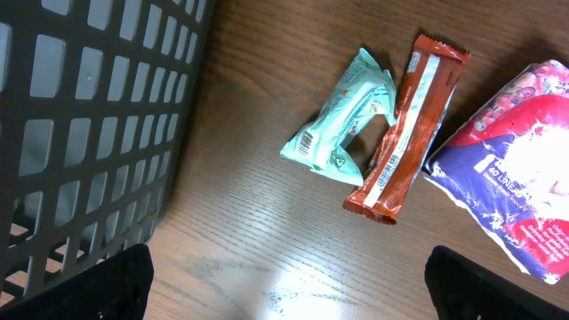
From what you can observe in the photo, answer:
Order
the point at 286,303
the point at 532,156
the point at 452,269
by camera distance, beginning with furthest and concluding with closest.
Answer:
the point at 286,303
the point at 532,156
the point at 452,269

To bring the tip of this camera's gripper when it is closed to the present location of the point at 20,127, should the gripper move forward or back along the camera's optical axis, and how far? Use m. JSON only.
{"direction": "forward", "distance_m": 0.020}

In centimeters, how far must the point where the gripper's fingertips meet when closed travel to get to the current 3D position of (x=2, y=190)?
11.8

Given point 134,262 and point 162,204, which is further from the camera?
point 162,204

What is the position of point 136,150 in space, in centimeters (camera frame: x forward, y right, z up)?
(20.9, -11.0, 0.7)

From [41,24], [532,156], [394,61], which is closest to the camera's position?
[41,24]

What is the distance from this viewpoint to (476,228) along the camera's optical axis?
0.284 metres

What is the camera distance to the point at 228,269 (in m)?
0.333

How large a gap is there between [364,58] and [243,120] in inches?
5.33

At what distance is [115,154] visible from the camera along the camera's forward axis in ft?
0.603

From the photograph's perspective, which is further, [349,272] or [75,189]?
[349,272]

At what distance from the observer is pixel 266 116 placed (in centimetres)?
30.1

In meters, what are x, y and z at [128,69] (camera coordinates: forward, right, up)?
(0.169, -0.094, 0.053)

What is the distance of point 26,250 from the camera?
0.457 feet

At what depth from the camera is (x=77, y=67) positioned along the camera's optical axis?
133 mm

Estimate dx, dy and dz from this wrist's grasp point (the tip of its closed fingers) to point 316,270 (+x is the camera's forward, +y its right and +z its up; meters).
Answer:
(0.221, 0.034, -0.087)

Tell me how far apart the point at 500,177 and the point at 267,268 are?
24.0cm

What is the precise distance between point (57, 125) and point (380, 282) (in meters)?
0.307

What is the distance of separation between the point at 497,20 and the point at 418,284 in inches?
10.43

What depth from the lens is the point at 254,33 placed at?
0.291 m

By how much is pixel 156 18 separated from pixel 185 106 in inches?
4.24

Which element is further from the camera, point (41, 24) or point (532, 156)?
point (532, 156)

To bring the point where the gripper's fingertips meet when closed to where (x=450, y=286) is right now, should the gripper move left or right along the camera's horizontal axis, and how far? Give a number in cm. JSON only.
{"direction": "right", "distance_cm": 4.8}

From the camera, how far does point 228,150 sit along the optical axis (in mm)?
312

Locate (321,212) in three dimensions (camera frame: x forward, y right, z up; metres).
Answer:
(0.306, 0.036, -0.055)

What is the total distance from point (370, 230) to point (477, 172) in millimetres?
118

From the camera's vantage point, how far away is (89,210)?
184 mm
